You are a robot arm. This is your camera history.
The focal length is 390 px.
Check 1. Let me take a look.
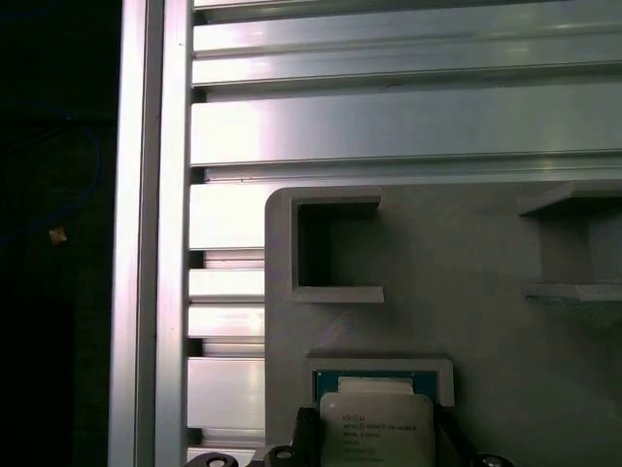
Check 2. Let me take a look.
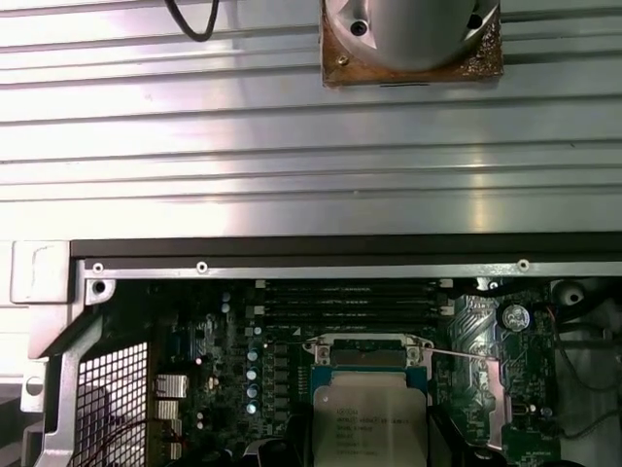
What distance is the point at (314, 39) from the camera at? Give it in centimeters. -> 34.9 cm.
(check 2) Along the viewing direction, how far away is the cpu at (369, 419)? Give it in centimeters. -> 14.4 cm.
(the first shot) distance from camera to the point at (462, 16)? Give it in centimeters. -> 17.9 cm.
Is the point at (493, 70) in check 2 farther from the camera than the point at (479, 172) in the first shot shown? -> Yep.
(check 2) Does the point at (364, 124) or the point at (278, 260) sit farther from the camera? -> The point at (364, 124).
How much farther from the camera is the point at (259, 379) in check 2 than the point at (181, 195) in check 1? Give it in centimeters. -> 13.1 cm.
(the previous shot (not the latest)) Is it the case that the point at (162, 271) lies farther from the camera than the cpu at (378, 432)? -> Yep.
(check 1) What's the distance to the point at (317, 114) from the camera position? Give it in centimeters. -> 18.0 cm.
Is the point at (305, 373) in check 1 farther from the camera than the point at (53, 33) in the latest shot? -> Nope.
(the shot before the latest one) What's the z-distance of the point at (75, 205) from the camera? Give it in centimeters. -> 114.2 cm.
